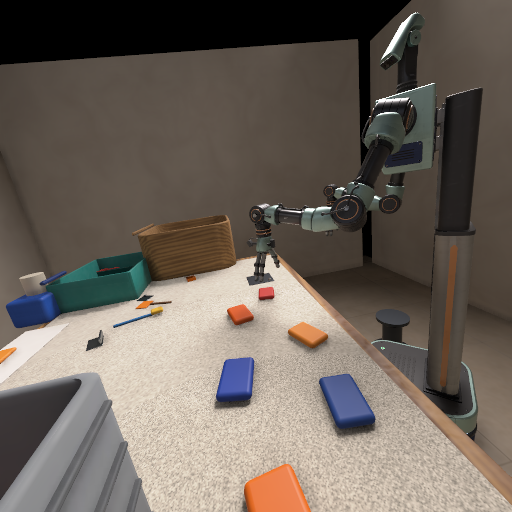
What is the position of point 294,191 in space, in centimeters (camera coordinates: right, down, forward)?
(46.3, -77.5, 287.2)

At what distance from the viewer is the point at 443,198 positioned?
0.84 m

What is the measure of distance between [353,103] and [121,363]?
3.26 metres

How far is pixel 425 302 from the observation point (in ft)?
7.19

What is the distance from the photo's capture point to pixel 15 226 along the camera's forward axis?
2.33 metres

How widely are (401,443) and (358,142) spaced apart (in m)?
3.12

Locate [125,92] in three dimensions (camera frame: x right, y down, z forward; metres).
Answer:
(-1.290, -1.616, 2.361)

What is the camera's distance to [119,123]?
2416mm

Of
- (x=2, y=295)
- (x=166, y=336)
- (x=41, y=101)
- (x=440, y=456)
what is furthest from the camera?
(x=41, y=101)

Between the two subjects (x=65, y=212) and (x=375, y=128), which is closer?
(x=375, y=128)

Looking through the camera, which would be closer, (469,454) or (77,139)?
(469,454)

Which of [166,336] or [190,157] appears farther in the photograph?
[190,157]

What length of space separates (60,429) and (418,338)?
212.0 centimetres

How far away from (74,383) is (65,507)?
3.27 inches

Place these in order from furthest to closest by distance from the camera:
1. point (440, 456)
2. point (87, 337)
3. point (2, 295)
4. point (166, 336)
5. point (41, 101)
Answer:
point (41, 101), point (2, 295), point (87, 337), point (166, 336), point (440, 456)

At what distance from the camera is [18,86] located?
2217 mm

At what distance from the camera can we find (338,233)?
10.163 feet

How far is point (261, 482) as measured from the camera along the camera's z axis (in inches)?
14.61

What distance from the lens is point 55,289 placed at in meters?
1.16

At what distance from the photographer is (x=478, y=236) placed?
1896 mm

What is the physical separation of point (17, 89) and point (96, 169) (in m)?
0.90

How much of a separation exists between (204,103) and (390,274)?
2.85 meters

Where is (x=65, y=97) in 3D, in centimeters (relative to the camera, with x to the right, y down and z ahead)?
(-182.9, -152.2, 229.3)
